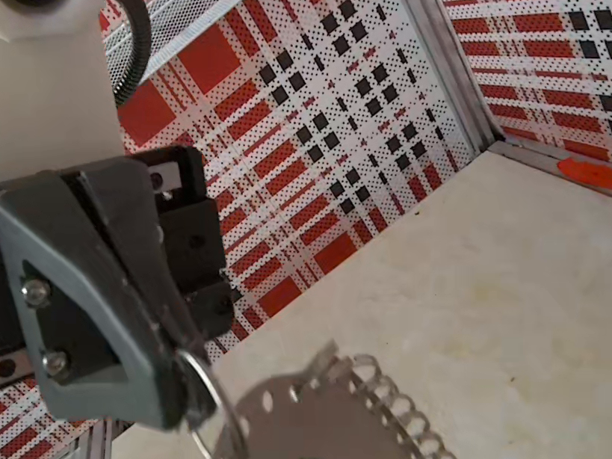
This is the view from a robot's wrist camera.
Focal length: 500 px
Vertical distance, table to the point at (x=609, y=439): 0.000 metres
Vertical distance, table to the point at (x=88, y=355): 0.367 metres
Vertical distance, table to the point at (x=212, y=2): 0.389 metres
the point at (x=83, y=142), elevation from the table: 0.409 metres
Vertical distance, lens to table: 0.426 metres
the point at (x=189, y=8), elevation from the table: 0.399 metres
